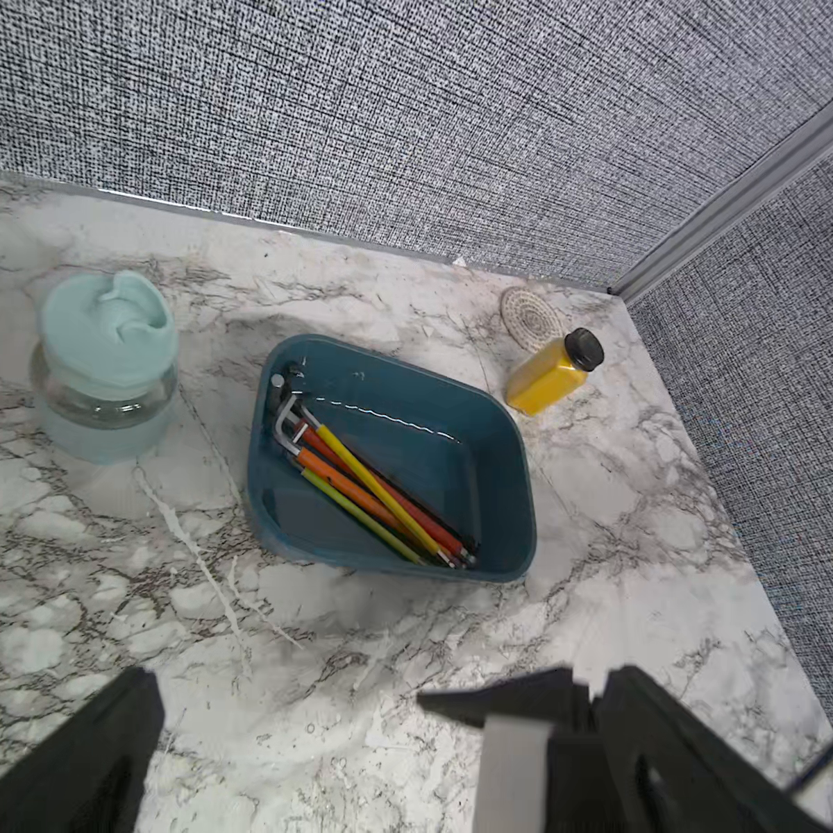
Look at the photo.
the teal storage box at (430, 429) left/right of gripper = right
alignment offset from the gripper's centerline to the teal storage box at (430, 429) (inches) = 2.2 to the right, 4.9 down
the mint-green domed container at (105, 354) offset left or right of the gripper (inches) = 5.4 to the left
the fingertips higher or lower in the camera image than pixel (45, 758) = higher
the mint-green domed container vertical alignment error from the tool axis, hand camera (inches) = 0.4 up
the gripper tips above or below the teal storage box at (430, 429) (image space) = below
